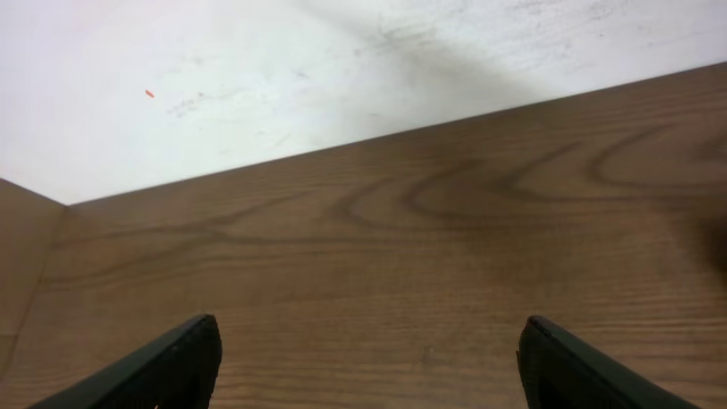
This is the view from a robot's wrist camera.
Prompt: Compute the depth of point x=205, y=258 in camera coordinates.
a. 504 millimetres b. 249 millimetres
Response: a.

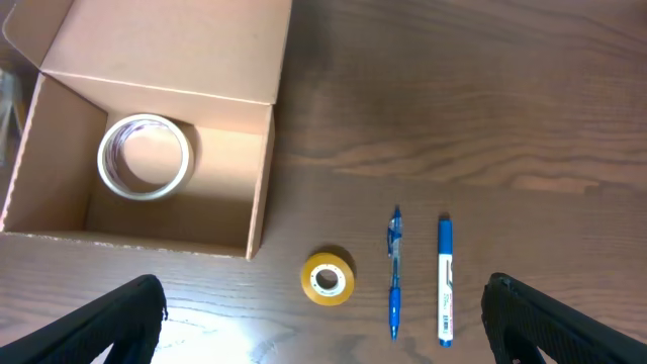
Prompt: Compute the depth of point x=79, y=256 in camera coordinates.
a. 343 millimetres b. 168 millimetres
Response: a.

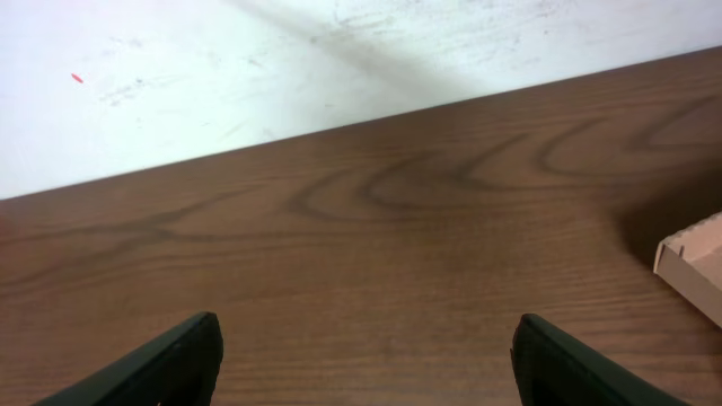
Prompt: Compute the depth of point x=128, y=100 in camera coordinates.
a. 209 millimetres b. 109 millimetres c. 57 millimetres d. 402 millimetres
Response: d.

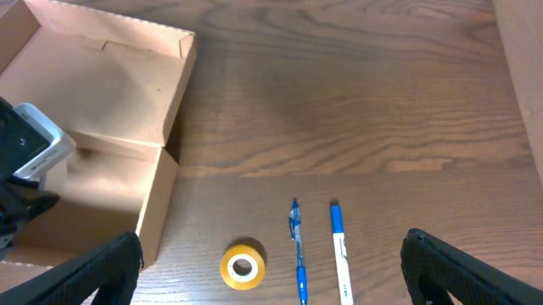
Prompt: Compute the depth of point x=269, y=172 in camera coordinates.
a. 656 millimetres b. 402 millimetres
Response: b.

